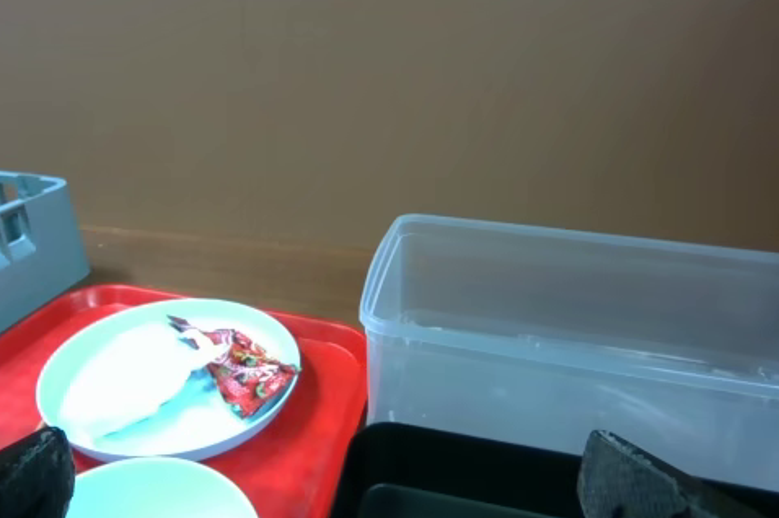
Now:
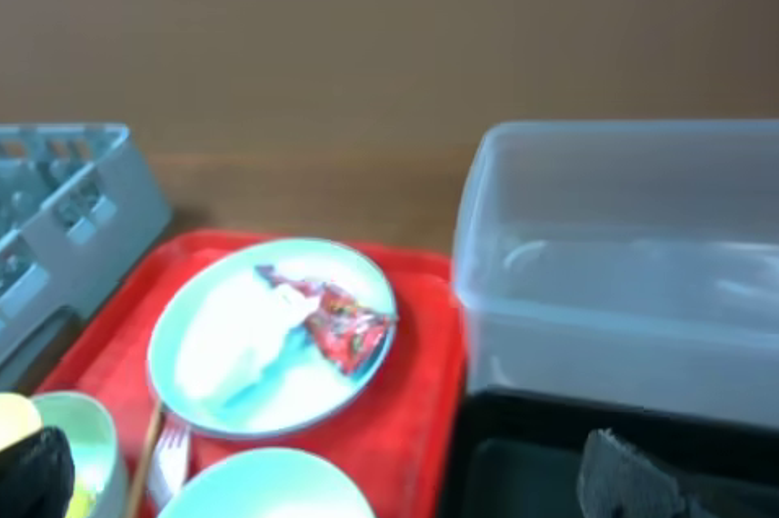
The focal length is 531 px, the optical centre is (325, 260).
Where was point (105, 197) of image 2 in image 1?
[25, 236]
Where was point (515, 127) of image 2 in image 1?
[422, 218]
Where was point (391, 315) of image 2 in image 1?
[296, 366]
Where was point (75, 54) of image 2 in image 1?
[25, 114]
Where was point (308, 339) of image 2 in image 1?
[211, 384]
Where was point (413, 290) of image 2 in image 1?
[318, 355]
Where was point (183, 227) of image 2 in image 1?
[98, 281]
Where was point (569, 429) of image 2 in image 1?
[455, 471]
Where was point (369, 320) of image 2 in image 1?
[273, 369]
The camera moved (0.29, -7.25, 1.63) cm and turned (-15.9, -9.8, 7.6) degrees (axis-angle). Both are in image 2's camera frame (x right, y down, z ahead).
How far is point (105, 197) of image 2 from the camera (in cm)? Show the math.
Same point in image 1: (25, 236)
Lens distortion: small
Corrected for the turn = (25, 236) rotated by (15.9, 9.8, -7.6) degrees = (116, 124)
Parallax in y = 124 − 197 = -73 px
Pixels from centre = 124 − 260 = -136 px
Depth = (focal length × move down − pixels from centre × move ahead) / parallax = (531 × (-7.25) − (-136) × 1.63) / (-73) = (-3849.75 − (-221.68)) / (-73) = -3628.07 / (-73) = 49.7 cm
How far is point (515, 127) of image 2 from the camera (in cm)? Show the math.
Same point in image 1: (422, 218)
Lens distortion: small
Corrected for the turn = (422, 218) rotated by (15.9, 9.8, -7.6) degrees = (513, 35)
Parallax in y = 35 − 127 = -92 px
Pixels from centre = 35 − 260 = -225 px
Depth = (focal length × move down − pixels from centre × move ahead) / parallax = (531 × (-7.25) − (-225) × 1.63) / (-92) = (-3849.75 − (-366.75)) / (-92) = -3483 / (-92) = 37.9 cm
